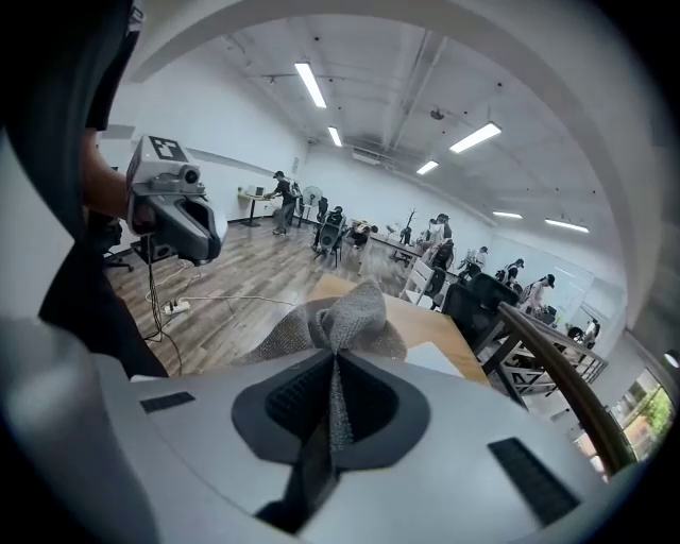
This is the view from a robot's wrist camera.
Determine whether pixel (404, 222) is positioned at a distance of less than 34 feet from the camera. Format: JSON
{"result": true}

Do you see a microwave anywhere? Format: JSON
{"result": false}

What distance separates pixel (347, 172) from the camera, in feet? Format: JSON
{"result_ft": 16.8}

